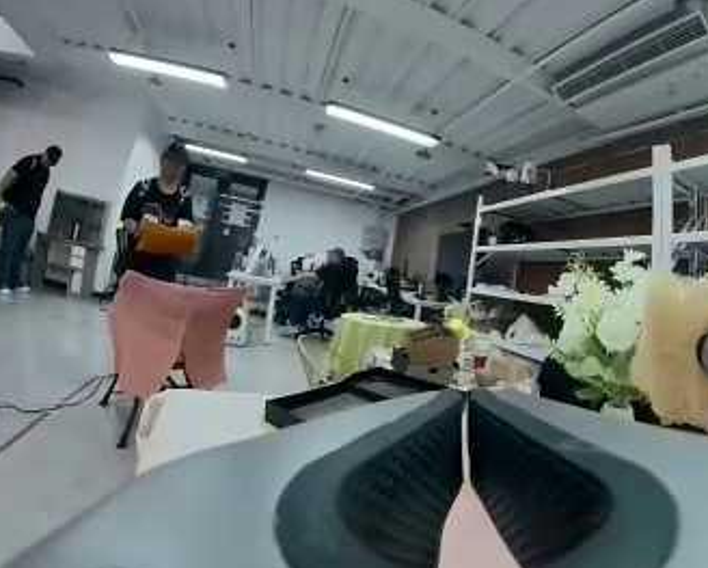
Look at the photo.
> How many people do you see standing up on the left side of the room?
Two people
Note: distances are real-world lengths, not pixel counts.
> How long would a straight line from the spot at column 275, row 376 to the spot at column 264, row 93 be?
It comes to 3.06 metres.
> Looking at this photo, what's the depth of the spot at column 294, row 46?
Close to 2.60 metres.
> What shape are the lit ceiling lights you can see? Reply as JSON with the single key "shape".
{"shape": "long, thin rectangle"}
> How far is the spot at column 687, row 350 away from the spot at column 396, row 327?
I'd say 2.01 metres.
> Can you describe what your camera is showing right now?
I see a large workshop-like room past my dark gripper, with people standing and sitting, a chair draped in pink cloth, a table with a yellow-green cover, white shelves and some white flowers on the right.
